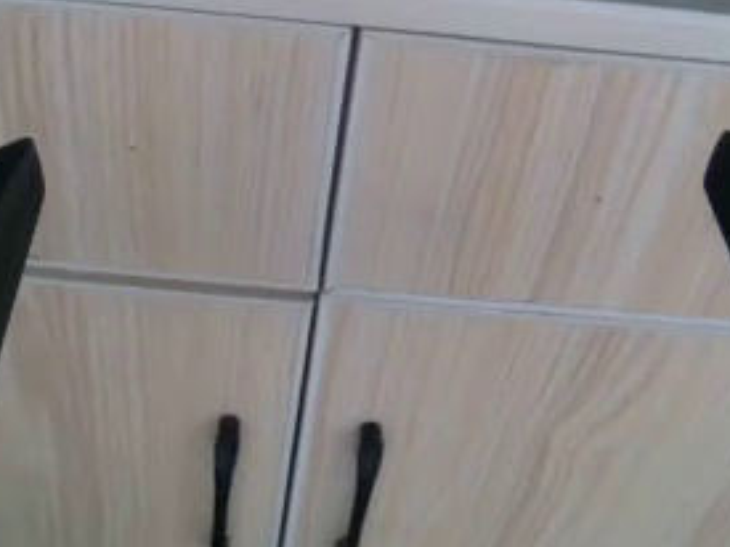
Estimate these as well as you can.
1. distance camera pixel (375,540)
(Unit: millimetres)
544mm
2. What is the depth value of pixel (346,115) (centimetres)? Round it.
33cm
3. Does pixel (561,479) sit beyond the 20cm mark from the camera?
Yes
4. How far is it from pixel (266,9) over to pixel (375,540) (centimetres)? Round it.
35cm
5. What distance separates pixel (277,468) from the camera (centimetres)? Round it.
49cm
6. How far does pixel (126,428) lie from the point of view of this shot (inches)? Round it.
18in
